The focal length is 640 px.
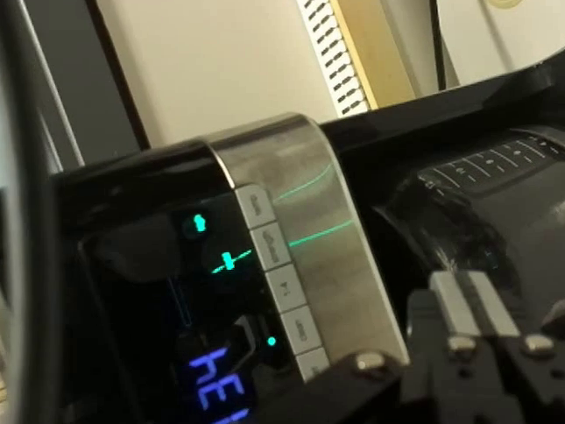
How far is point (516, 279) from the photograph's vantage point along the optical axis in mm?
297

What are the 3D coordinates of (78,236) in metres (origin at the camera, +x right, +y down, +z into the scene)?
(-0.068, 0.008, 0.225)

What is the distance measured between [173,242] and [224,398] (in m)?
0.06

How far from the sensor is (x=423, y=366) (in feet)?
0.41

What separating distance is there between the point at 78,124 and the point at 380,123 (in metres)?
0.36

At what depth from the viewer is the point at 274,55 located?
705 mm

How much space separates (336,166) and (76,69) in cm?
44.1

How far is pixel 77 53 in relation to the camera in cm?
62.9

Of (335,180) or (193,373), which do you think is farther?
(335,180)

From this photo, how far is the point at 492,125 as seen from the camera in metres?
0.37

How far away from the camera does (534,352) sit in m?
0.12

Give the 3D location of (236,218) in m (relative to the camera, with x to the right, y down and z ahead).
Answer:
(-0.016, 0.003, 0.238)

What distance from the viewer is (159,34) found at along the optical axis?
2.168ft

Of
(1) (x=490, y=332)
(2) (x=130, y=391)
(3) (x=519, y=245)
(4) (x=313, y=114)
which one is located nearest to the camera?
(1) (x=490, y=332)

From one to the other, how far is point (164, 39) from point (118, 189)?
0.46 meters

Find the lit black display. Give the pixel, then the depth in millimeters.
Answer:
[150, 309], 223 millimeters

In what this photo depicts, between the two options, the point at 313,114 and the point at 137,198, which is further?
the point at 313,114

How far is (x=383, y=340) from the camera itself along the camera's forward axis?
0.24m

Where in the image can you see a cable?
(19, 222)
